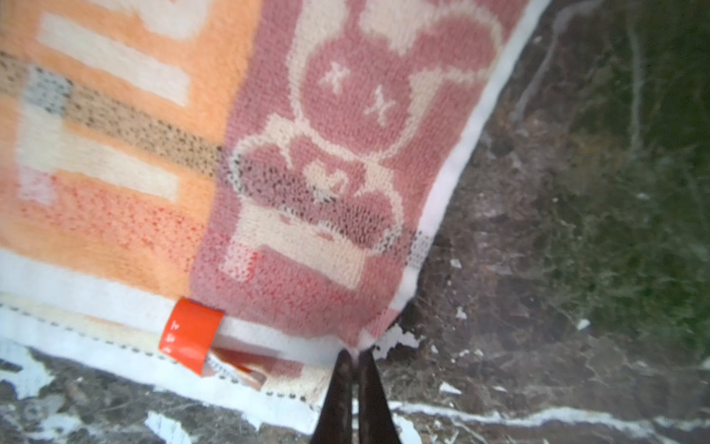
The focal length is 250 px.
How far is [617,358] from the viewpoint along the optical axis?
107 millimetres

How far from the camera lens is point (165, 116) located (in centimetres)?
7.4

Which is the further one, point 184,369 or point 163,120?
point 184,369

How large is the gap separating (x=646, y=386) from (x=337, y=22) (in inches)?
7.37

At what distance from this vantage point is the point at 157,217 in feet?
0.267

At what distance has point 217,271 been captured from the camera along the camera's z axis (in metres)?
0.087

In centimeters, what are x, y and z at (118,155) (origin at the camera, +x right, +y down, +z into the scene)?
(-7.2, -1.9, 7.6)

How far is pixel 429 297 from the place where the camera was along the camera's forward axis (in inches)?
3.84

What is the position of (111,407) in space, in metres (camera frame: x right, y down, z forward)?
(-0.105, 0.074, 0.107)

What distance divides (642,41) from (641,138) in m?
0.028

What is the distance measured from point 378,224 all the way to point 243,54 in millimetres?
62

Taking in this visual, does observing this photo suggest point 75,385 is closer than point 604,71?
No

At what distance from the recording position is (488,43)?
0.245 feet

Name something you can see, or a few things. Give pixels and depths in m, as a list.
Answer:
- orange tag (189, 336): 0.089 m

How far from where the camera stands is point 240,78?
0.238 feet

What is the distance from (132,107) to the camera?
0.073 m

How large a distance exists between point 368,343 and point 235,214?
0.222ft
